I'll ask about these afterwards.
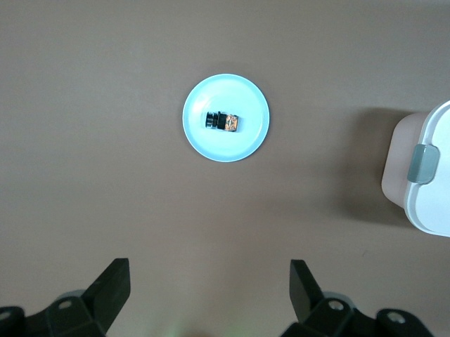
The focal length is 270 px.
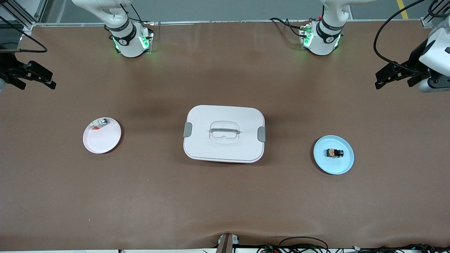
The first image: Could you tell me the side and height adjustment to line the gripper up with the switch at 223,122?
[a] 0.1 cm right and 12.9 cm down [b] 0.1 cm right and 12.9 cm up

b

